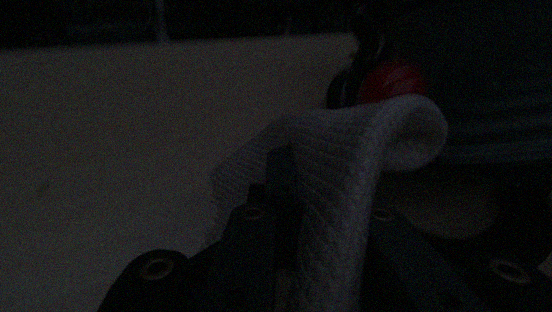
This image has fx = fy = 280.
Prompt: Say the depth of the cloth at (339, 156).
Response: 8.4 cm

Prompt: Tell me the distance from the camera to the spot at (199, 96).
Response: 33.6 cm

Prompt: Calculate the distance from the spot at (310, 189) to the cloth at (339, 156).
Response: 1.3 cm

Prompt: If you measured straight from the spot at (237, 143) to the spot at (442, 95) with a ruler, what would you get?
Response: 18.7 cm

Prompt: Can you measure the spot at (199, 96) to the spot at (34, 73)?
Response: 18.3 cm

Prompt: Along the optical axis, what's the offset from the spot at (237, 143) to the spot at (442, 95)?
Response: -10.7 cm

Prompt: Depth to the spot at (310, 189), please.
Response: 8.6 cm

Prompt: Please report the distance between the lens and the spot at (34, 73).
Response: 31.4 cm

